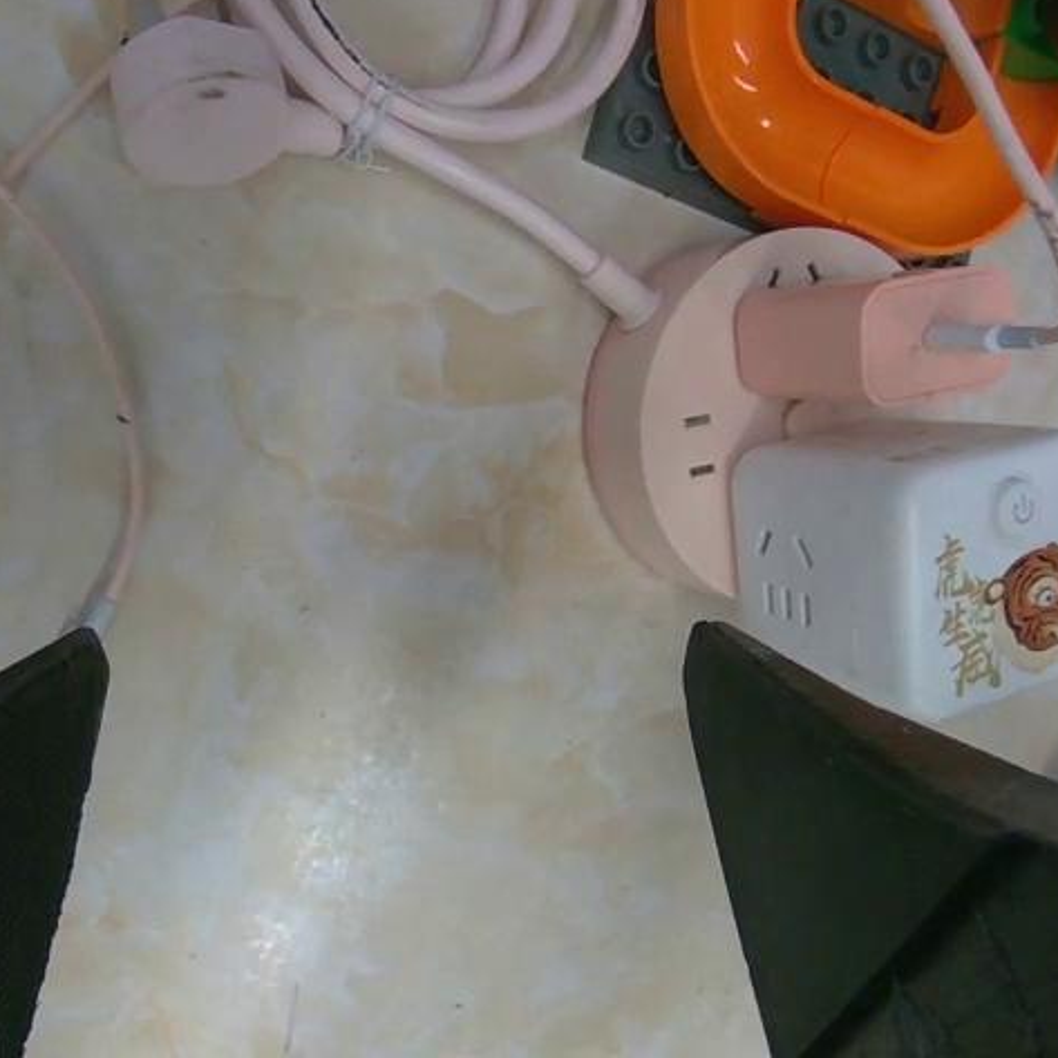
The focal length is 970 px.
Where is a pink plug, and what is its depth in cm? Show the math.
Location: (828, 336)
Opposite edges: (871, 282), (885, 406)
Apparent span = √((885 − 871)² + (406 − 282)²) = 125 px
Real span ≈ 2.7 cm
Distance = focal length × real span ÷ apparent span = 970 × 2.7 ÷ 125 = 21.0 cm
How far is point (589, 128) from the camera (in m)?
0.25
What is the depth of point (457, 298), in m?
0.25
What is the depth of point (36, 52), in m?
0.21
